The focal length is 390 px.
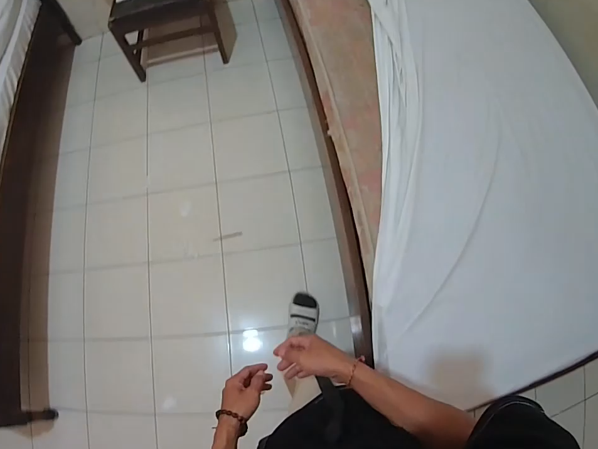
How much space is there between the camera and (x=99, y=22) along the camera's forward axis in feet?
5.941

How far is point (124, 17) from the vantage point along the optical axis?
1.327 m

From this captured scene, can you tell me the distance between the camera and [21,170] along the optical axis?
125.0cm

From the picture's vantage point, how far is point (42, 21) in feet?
4.768

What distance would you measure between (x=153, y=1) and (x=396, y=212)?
123.4cm

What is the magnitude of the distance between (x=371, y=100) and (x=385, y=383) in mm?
778

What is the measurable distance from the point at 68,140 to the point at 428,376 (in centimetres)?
181.7

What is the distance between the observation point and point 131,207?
1.536 meters

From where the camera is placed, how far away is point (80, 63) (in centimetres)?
183.4

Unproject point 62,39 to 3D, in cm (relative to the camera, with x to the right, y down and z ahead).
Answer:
(-124.1, -103.8, 165.7)

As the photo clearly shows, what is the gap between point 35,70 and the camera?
1.383 m

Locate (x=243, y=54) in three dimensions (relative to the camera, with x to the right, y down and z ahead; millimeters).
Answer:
(-242, -846, 1787)

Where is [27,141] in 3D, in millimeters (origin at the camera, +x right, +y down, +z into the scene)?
(-1140, -358, 1331)

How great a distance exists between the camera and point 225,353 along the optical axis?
1.328 metres

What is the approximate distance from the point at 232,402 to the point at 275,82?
148.2 centimetres

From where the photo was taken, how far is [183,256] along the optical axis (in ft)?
4.750

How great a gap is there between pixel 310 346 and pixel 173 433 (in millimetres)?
1023
